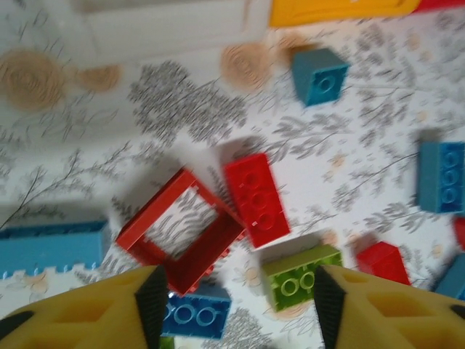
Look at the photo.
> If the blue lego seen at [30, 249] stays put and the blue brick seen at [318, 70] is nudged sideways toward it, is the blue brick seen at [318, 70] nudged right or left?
left
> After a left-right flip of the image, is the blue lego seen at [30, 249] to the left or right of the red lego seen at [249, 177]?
right
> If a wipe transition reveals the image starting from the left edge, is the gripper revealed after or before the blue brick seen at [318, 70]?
before
